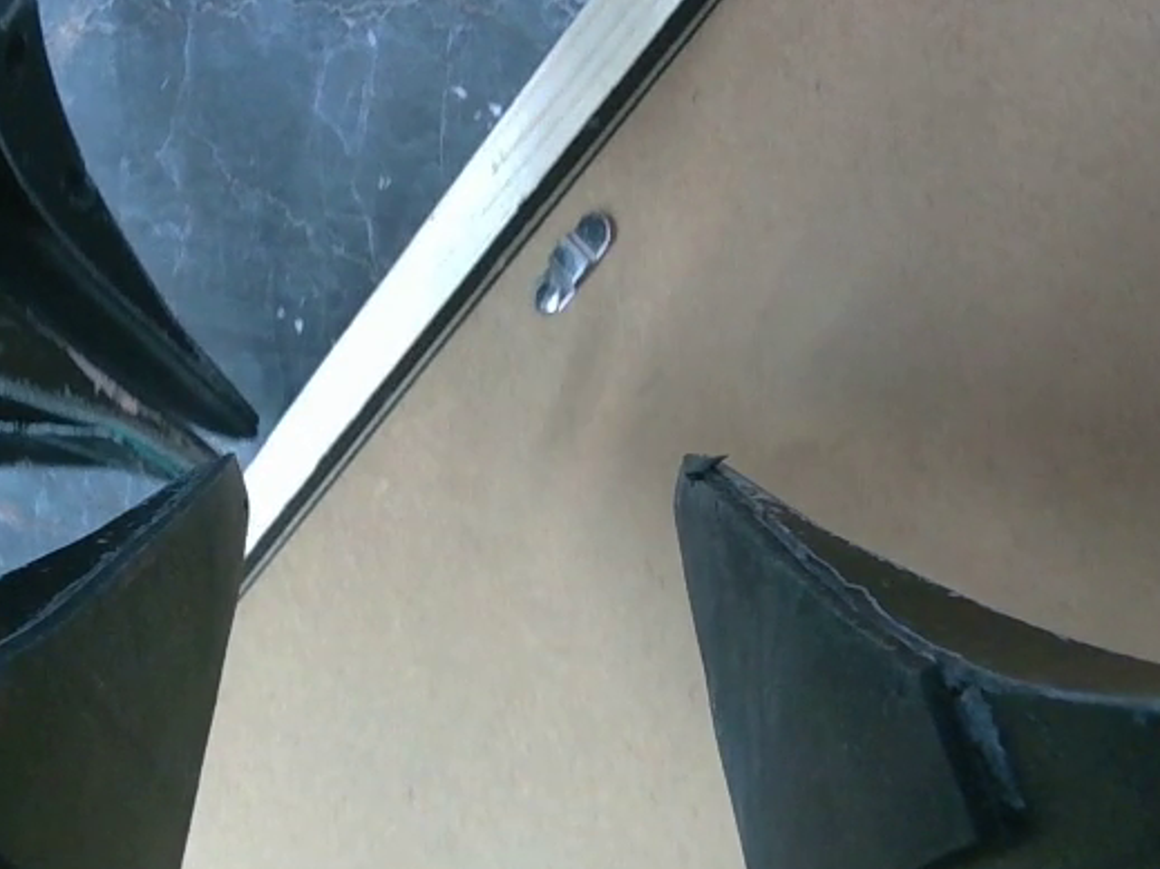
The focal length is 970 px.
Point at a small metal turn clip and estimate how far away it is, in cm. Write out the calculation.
Location: (575, 262)
Endpoints: (536, 309), (607, 214)
Apparent size = √((607 − 536)² + (309 − 214)²) = 119 px
True size ≈ 2.3 cm
Distance = focal length × true size ÷ apparent size = 970 × 2.3 ÷ 119 = 18.7 cm
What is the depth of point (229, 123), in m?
0.257
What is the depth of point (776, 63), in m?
0.157
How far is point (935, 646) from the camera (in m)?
0.076
